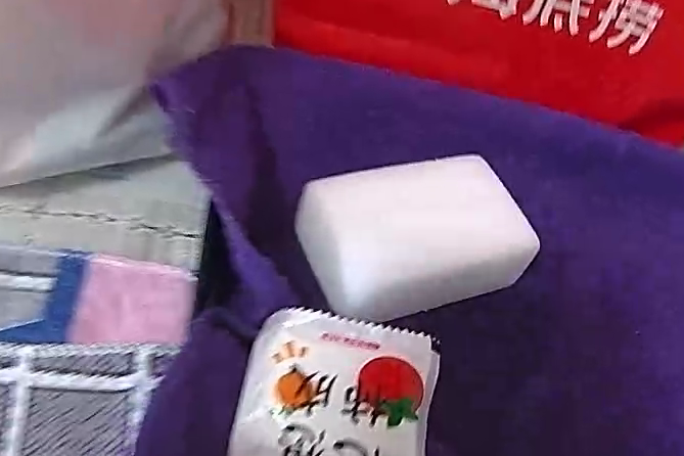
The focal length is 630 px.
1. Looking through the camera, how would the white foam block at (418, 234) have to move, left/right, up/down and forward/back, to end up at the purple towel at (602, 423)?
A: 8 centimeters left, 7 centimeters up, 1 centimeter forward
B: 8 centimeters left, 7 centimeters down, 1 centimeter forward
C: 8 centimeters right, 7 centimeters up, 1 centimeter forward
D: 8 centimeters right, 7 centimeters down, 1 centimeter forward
D
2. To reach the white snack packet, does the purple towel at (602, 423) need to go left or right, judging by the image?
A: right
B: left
B
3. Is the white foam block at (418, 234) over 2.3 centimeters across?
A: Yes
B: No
A
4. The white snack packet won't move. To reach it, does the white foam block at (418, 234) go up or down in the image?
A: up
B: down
B
